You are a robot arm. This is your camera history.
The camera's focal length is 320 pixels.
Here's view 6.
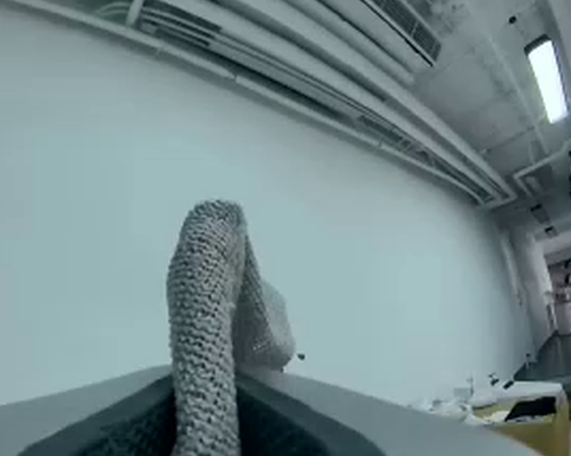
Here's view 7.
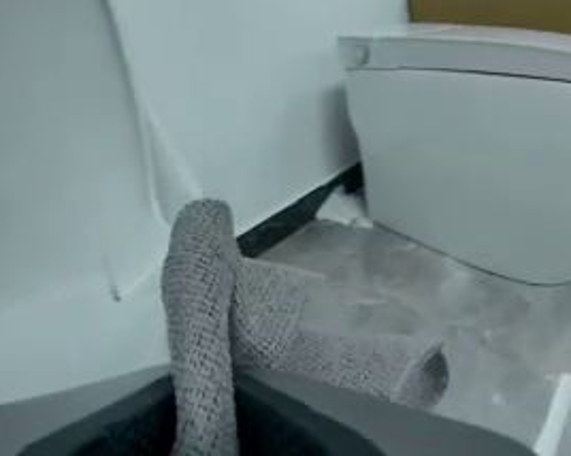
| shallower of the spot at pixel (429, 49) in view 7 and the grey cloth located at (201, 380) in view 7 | grey cloth located at (201, 380) in view 7 |
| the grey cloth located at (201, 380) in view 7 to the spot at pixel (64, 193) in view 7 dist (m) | 0.16 |
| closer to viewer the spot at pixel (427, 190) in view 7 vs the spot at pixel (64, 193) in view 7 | spot at pixel (64, 193) in view 7 |
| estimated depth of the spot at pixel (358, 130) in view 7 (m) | 0.82 |
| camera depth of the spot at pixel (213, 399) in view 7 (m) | 0.08 |
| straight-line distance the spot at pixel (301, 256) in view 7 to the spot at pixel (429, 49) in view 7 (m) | 0.55 |
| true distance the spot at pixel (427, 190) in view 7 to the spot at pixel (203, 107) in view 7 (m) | 0.55 |
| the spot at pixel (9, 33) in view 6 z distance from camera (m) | 0.92 |
